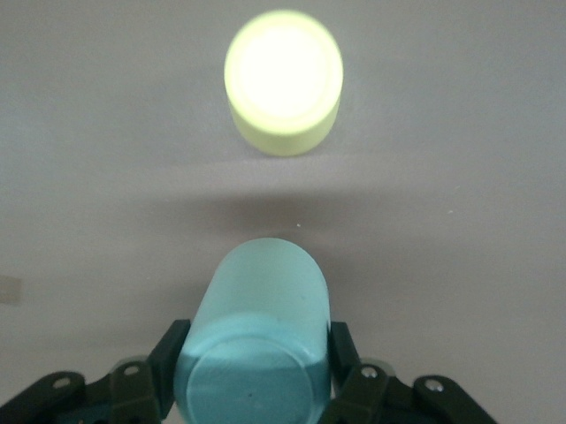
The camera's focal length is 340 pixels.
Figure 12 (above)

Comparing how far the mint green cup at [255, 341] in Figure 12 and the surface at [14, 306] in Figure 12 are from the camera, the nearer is the mint green cup at [255, 341] in Figure 12.
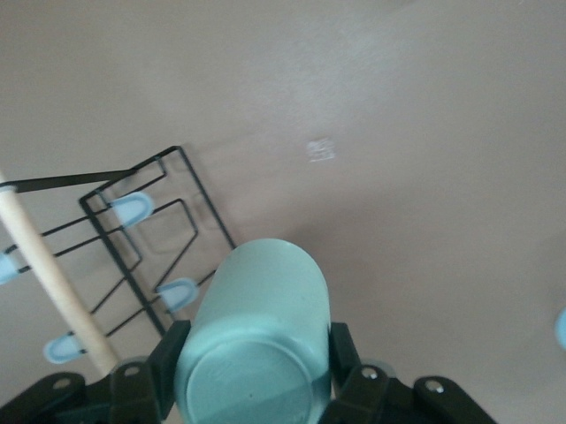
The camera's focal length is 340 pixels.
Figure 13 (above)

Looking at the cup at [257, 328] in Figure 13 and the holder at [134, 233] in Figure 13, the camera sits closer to the cup.
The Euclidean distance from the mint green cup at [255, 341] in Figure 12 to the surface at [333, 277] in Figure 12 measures 14.6 cm.
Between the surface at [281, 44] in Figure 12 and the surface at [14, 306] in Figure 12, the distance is 28.1 cm.
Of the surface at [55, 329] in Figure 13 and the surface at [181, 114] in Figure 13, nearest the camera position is the surface at [181, 114] in Figure 13.
